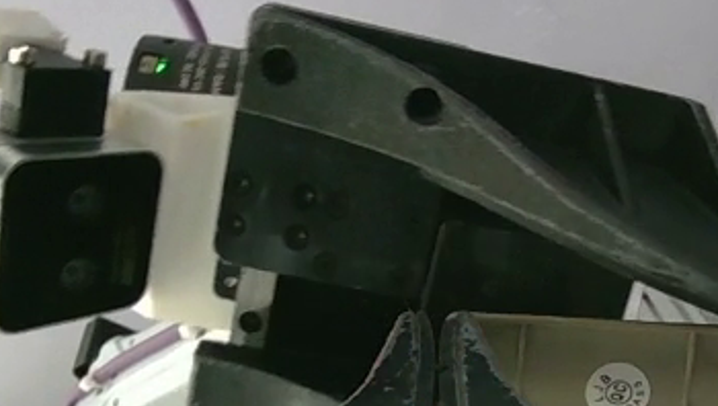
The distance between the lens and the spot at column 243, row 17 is 766mm.
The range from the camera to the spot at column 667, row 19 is 753mm.
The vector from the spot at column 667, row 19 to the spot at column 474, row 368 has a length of 713mm.
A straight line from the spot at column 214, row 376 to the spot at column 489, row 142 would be 87mm long.
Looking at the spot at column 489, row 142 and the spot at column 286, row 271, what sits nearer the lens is the spot at column 489, row 142.
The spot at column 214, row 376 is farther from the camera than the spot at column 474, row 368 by 95mm.
